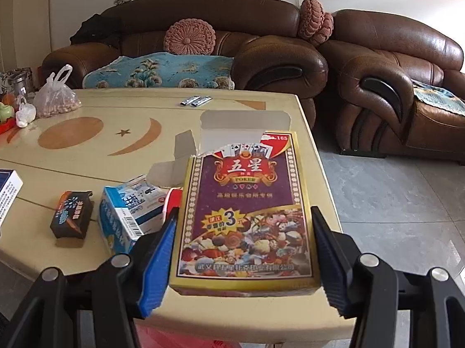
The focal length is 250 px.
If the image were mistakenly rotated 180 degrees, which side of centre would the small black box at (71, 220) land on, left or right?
right

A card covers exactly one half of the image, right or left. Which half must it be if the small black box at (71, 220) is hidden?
left

